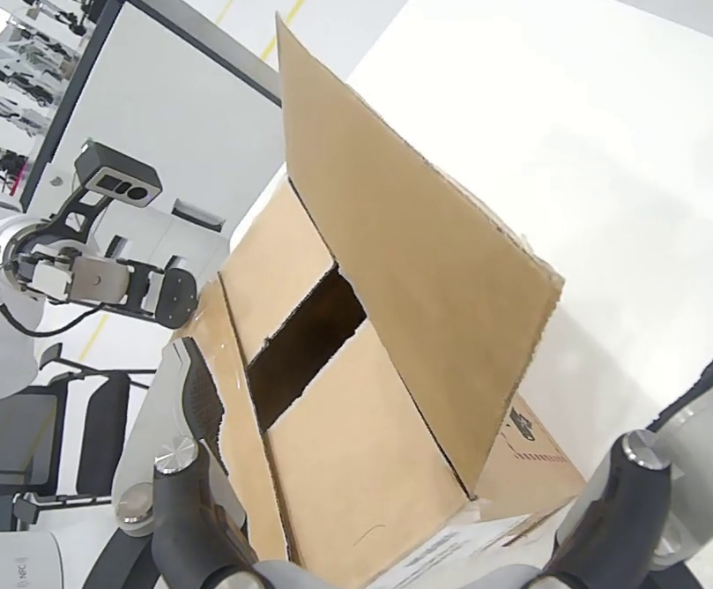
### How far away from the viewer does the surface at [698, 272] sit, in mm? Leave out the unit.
264

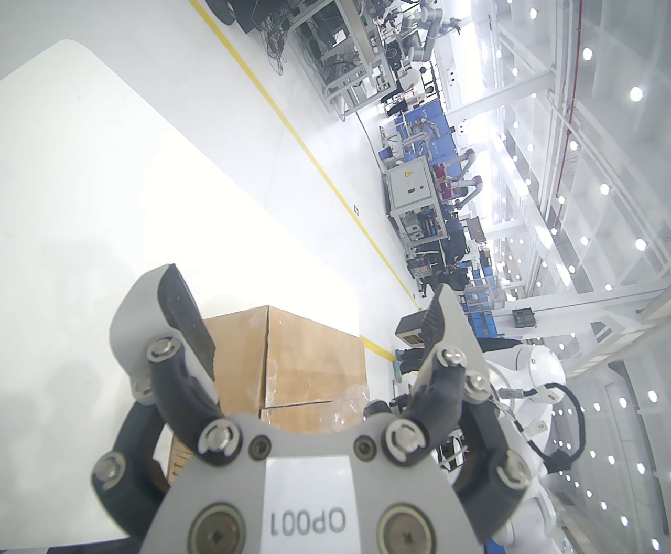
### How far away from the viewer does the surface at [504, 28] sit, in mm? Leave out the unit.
4388

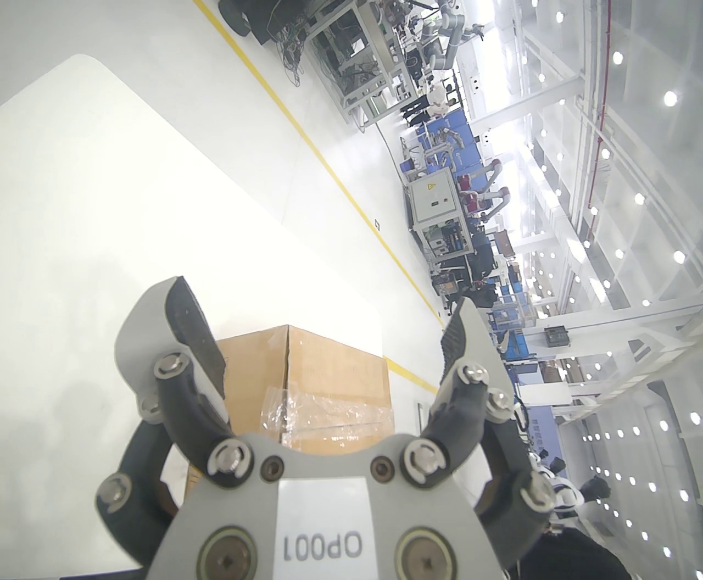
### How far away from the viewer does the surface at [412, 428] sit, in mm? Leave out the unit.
2857

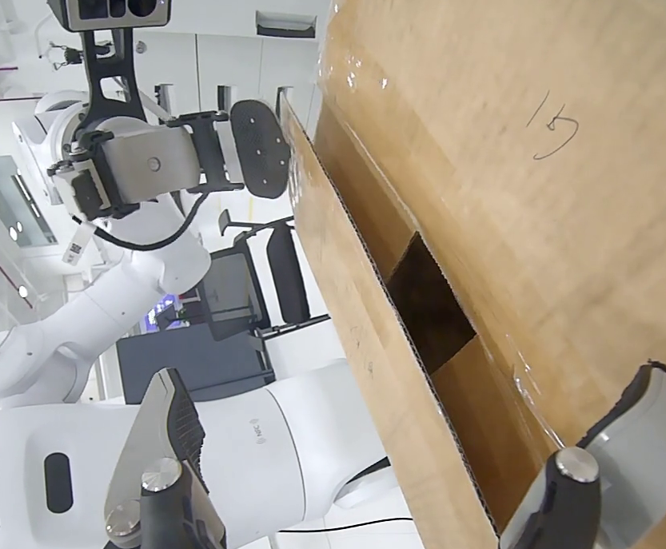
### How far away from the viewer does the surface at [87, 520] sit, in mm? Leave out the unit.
383

